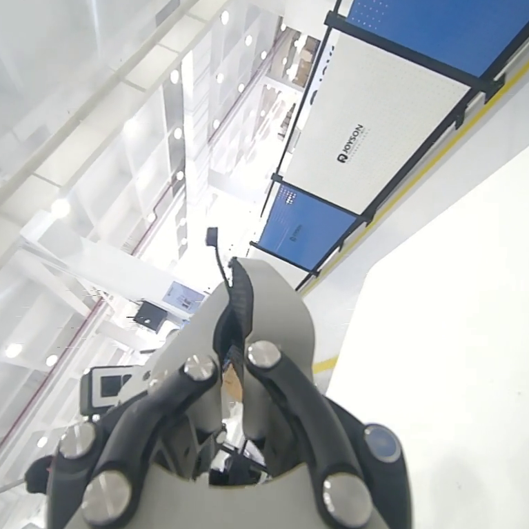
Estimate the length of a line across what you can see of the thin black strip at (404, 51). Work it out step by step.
Actual span ~ 103.4 cm
Opposite edges: (326, 18), (492, 89)
Span in the image = sqrt((492 - 326)**2 + (89 - 18)**2) = 181 px
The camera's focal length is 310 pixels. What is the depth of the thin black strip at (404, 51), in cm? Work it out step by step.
Distance from the camera = focal length * actual span / span in the image = 310 * 103.4 / 181 = 177.1 cm
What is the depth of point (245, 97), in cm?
587.7
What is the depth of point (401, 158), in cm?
225.0
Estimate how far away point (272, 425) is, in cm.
8.3
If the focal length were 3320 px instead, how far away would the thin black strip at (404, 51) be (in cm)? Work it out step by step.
Distance from the camera = focal length * actual span / span in the image = 3320 * 103.4 / 181 = 1896.6 cm
